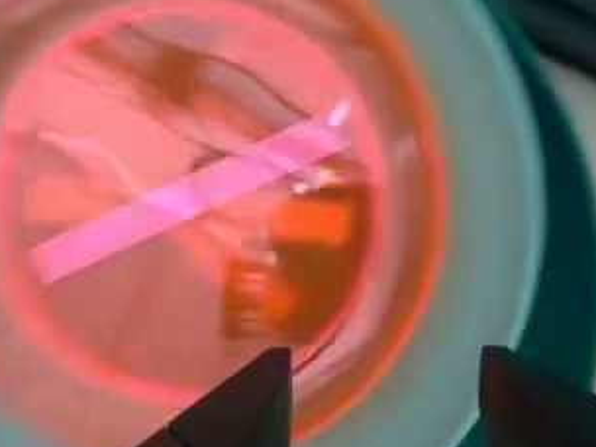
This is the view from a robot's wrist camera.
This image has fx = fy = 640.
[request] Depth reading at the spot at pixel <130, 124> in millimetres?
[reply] Around 199 millimetres
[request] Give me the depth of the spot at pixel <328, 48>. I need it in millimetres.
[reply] Around 179 millimetres
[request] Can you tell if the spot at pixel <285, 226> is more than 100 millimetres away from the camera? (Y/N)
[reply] Y
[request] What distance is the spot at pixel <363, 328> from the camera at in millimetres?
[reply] Around 178 millimetres
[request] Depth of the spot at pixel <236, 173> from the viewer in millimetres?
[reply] Around 194 millimetres
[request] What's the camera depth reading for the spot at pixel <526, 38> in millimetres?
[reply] Around 235 millimetres
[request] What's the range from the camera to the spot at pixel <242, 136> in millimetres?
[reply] Around 192 millimetres
